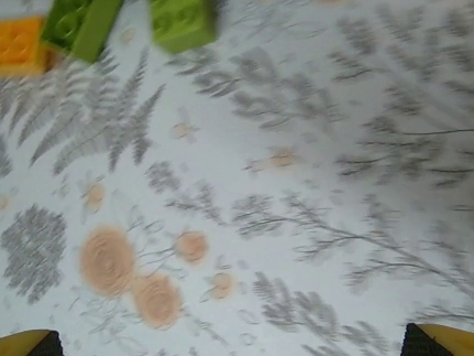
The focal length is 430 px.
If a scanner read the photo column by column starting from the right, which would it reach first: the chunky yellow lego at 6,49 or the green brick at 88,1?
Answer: the green brick
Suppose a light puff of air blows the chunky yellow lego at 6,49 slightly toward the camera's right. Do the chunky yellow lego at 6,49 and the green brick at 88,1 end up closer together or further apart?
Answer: closer together
